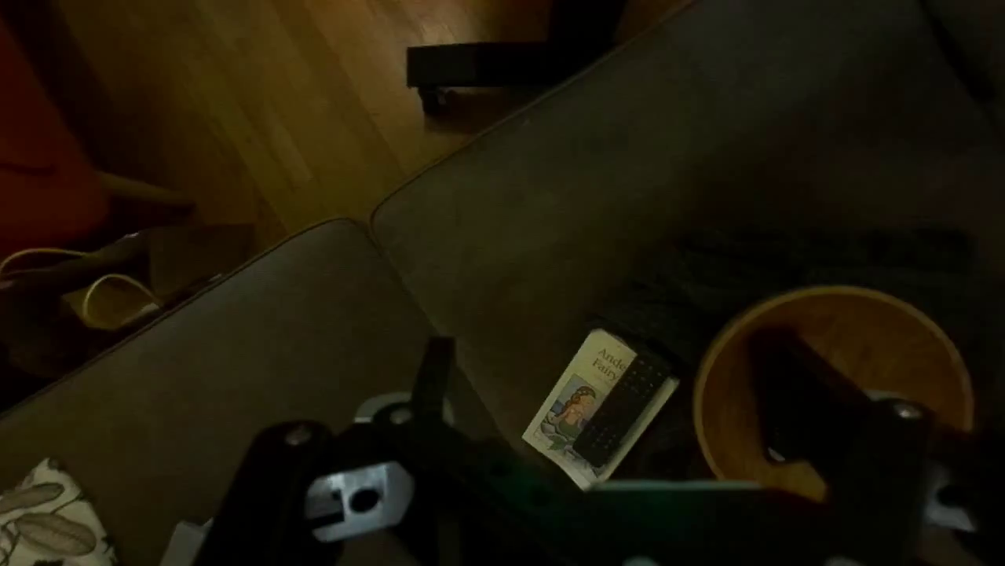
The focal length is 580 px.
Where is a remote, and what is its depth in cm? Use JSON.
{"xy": [625, 409], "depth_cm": 72.4}
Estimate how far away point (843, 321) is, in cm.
69.1
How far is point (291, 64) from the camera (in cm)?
124.9
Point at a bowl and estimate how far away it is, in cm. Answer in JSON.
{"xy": [832, 292], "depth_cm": 62.3}
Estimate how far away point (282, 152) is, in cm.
125.9
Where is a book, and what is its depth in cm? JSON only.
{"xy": [604, 354], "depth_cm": 73.9}
